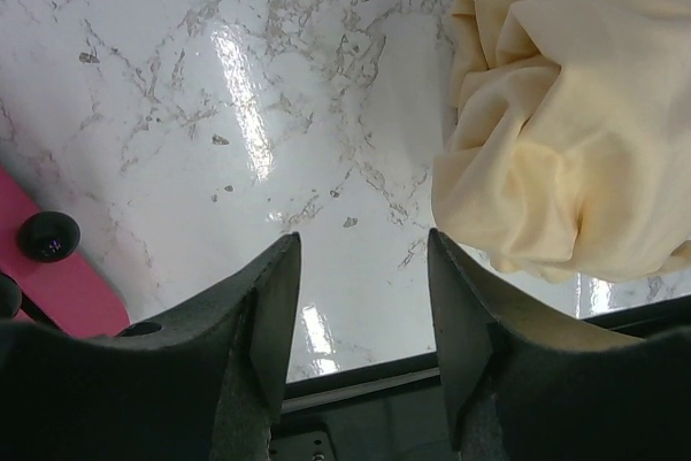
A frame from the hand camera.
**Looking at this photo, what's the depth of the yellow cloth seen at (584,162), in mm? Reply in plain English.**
199 mm or so.

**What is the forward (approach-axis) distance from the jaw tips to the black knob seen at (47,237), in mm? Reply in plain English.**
61 mm or so.

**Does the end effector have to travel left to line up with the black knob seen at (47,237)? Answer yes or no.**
yes

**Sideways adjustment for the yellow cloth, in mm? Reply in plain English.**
98 mm to the right, roughly.

